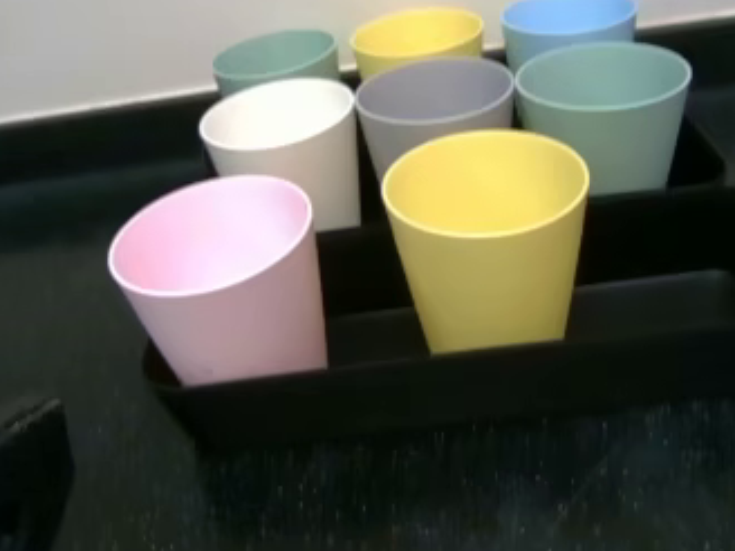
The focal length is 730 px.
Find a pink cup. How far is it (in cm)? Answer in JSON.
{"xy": [216, 249], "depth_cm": 31.4}
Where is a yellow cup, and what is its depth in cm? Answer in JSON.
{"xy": [485, 189], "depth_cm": 32.3}
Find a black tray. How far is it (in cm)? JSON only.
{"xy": [709, 283], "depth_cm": 34.8}
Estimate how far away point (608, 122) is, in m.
0.329
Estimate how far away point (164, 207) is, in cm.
30.0
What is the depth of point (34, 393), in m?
0.363
